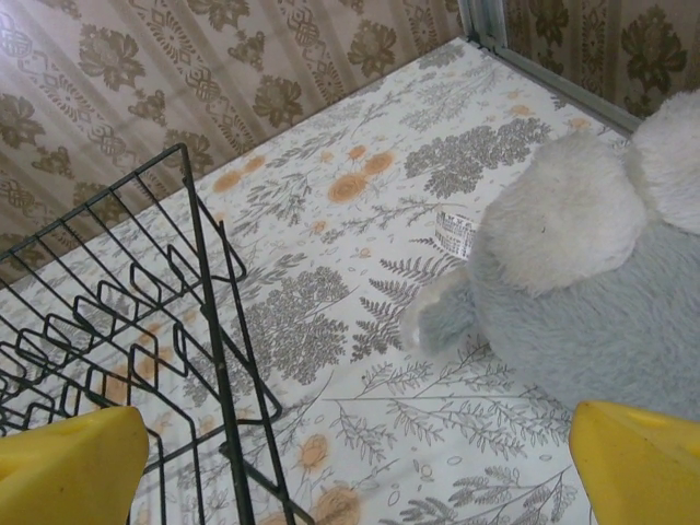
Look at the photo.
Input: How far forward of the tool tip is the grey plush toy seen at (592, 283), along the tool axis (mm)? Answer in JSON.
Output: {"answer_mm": 75}
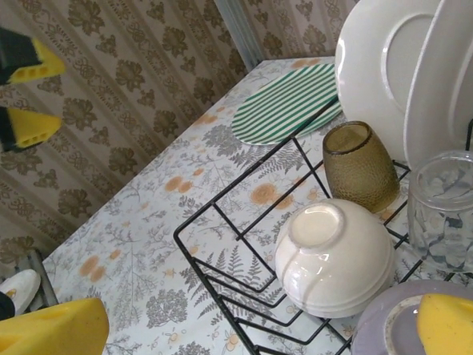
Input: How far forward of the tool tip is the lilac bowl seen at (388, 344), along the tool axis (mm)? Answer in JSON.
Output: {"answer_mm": 58}
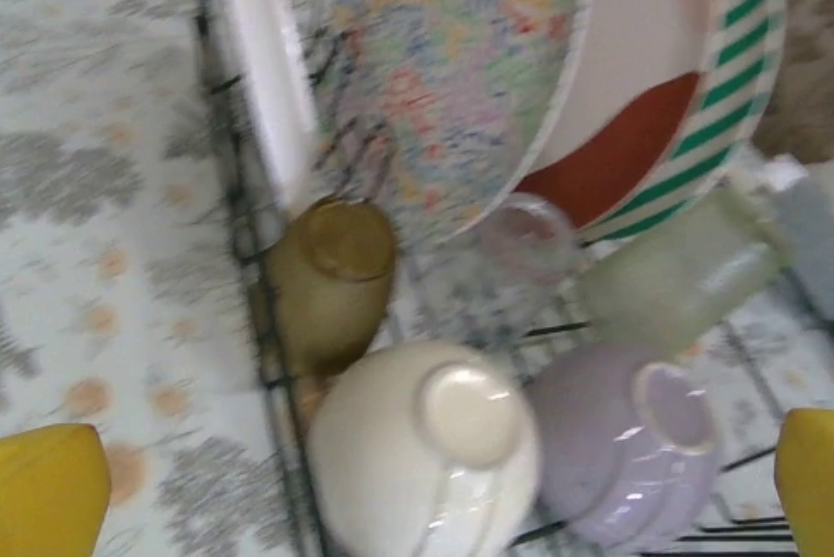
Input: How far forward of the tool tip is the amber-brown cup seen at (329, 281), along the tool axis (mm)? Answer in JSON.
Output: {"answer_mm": 183}
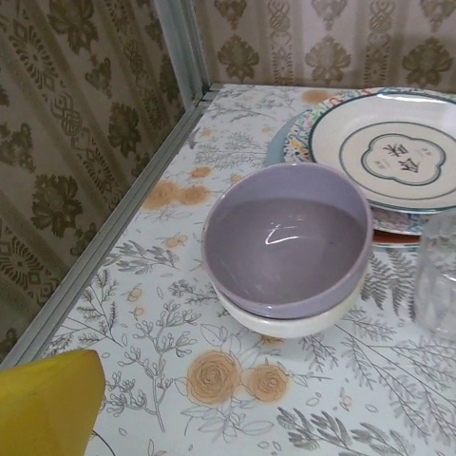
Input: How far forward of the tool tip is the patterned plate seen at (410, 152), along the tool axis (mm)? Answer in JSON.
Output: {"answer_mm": 320}
